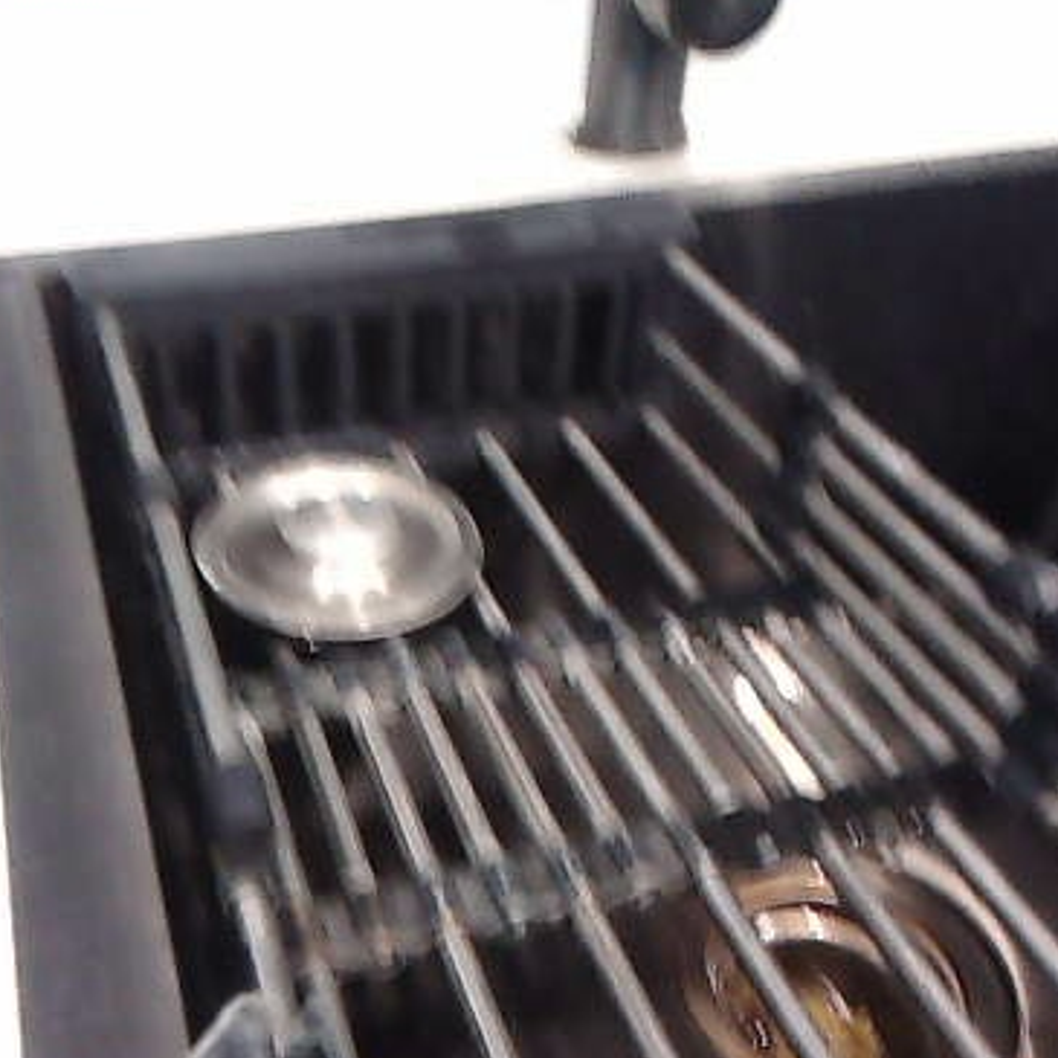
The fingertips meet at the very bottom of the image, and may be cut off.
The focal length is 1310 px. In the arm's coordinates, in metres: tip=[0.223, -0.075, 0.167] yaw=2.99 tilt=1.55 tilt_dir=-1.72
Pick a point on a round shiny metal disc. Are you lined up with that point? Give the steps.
Round shiny metal disc: at (334, 549)
Going straight down, the gripper lands: below the image
Gap right in the image ≈ -0.019 m
Gap up in the image ≈ 0.267 m
Image right, in the arm's axes = (cos(yaw), sin(yaw)) = (cos(2.99), sin(2.99)) = (-0.989, 0.151)
Image up, in the arm's axes = (-sin(yaw), cos(yaw)) = (-0.151, -0.989)
Move = gap right · image right + gap up · image up = -0.019 · (-0.989, 0.151) + 0.267 · (-0.151, -0.989) = (-0.022, -0.267) m
Target = tip + move = (0.223, -0.075) + (-0.022, -0.267) = (0.201, -0.342) m
Length of the move = √((-0.022)² + (-0.267)²) = 0.268 m
Lined up (within 0.02 m)? 0.268 ≥ 0.02, so no
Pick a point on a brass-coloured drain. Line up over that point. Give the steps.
Brass-coloured drain: at (844, 992)
Going straight down, the gripper lands: below the image
Gap right in the image ≈ 0.152 m
Gap up in the image ≈ 0.259 m
Image right, in the arm's axes = (cos(yaw), sin(yaw)) = (cos(2.99), sin(2.99)) = (-0.989, 0.151)
Image up, in the arm's axes = (-sin(yaw), cos(yaw)) = (-0.151, -0.989)
Move = gap right · image right + gap up · image up = 0.152 · (-0.989, 0.151) + 0.259 · (-0.151, -0.989) = (-0.189, -0.233) m
Target = tip + move = (0.223, -0.075) + (-0.189, -0.233) = (0.034, -0.308) m
Length of the move = √((-0.189)² + (-0.233)²) = 0.300 m
Lined up to begin with (within 0.02 m)? 0.300 ≥ 0.02, so no
